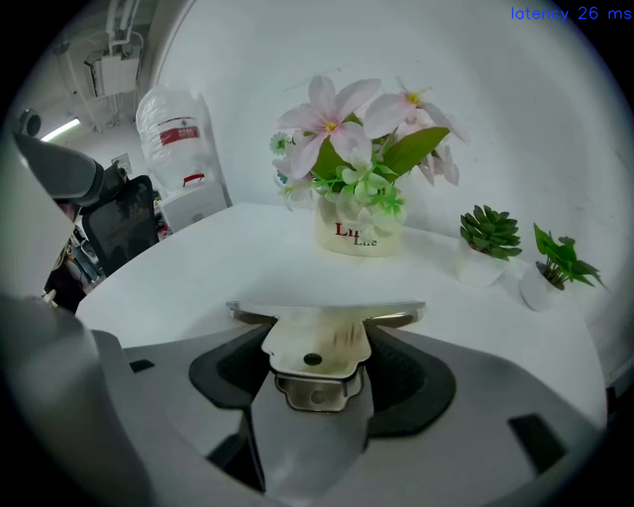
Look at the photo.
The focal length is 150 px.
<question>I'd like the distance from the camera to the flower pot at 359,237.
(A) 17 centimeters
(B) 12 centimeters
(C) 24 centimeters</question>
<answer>(A) 17 centimeters</answer>
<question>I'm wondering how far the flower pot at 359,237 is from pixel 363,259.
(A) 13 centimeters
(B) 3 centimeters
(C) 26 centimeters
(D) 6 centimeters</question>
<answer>(B) 3 centimeters</answer>
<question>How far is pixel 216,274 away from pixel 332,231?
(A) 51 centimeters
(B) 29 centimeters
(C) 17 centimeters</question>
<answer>(C) 17 centimeters</answer>
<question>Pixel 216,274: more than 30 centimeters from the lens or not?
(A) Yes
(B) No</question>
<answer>(B) No</answer>
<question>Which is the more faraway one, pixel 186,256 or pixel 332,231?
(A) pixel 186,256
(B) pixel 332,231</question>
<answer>(A) pixel 186,256</answer>
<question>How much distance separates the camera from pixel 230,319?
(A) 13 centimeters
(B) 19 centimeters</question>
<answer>(A) 13 centimeters</answer>
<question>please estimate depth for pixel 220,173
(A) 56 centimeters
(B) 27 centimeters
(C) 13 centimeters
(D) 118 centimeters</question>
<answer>(A) 56 centimeters</answer>
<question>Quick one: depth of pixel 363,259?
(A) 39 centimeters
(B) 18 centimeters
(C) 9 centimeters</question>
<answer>(B) 18 centimeters</answer>
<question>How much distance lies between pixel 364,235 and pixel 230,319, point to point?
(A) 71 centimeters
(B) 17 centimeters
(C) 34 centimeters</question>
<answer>(B) 17 centimeters</answer>
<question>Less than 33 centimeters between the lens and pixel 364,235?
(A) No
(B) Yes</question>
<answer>(B) Yes</answer>
